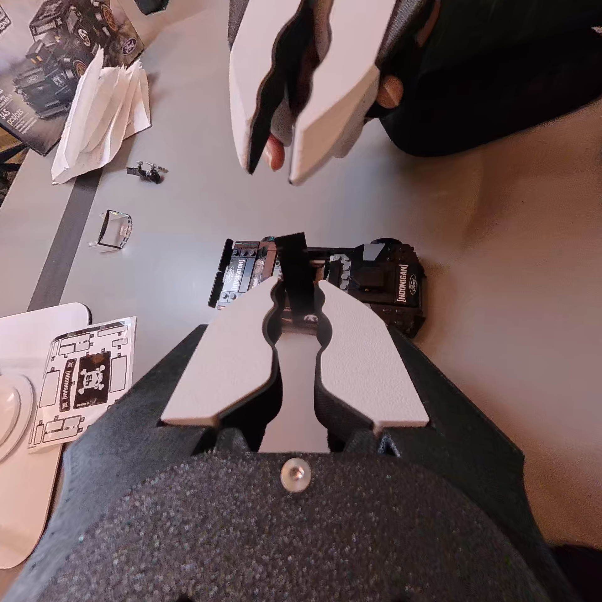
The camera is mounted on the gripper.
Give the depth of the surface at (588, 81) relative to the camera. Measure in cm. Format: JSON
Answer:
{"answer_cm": 20.7}
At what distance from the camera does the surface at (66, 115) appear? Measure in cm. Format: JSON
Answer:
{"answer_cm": 41.1}
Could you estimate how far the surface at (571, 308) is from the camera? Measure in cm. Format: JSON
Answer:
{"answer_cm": 17.2}
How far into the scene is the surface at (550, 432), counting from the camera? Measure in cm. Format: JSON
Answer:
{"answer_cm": 15.3}
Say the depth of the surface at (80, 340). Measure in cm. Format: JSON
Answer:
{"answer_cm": 25.6}
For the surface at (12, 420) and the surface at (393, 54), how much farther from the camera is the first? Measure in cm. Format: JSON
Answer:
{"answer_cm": 13.2}
